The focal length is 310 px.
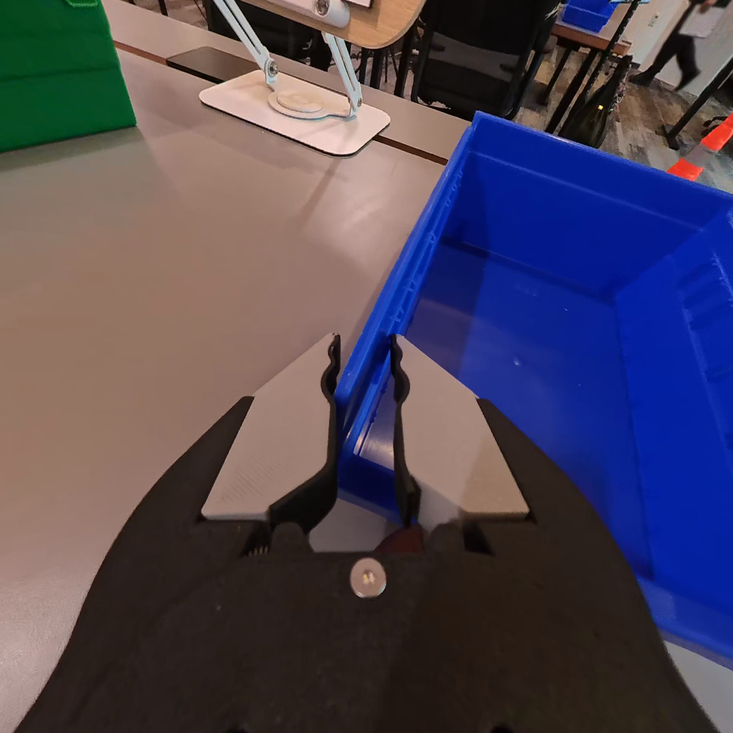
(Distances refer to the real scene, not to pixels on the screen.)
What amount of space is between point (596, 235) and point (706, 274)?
0.267ft

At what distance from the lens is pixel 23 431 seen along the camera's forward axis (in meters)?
0.17

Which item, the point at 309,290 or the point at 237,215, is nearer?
the point at 309,290

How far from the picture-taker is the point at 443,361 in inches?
9.26

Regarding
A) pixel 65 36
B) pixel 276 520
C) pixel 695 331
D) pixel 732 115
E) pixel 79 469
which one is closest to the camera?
pixel 276 520

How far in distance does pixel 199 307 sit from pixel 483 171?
0.26m

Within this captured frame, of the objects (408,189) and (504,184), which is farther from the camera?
(408,189)

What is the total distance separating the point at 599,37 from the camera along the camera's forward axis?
1.41 metres

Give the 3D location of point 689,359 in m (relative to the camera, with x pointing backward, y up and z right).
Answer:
(-0.209, 0.005, 0.220)

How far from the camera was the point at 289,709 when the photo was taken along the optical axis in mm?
38

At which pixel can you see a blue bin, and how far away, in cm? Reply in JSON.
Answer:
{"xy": [555, 238], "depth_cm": 28.4}

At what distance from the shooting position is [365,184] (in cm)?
35.6

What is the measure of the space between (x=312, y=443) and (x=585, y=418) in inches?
9.08

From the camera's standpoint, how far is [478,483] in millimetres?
69

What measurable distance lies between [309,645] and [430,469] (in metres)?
0.04

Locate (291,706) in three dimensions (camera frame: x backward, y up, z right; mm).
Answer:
(-38, -42, -9)

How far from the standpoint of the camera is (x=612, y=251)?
0.907ft

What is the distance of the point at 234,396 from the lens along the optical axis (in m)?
0.20
